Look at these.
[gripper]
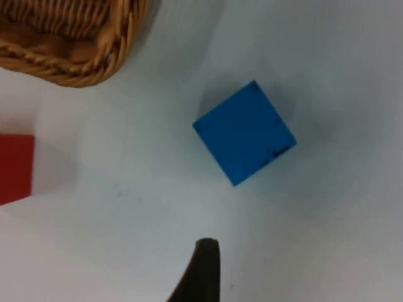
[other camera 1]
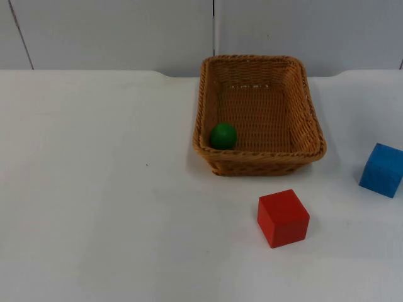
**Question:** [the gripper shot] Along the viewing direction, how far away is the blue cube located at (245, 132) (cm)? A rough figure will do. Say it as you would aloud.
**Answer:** twenty-five centimetres

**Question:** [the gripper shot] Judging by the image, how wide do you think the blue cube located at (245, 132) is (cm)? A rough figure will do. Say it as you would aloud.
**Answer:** five centimetres

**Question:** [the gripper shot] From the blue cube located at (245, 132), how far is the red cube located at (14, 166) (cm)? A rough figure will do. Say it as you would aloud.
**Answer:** seventeen centimetres

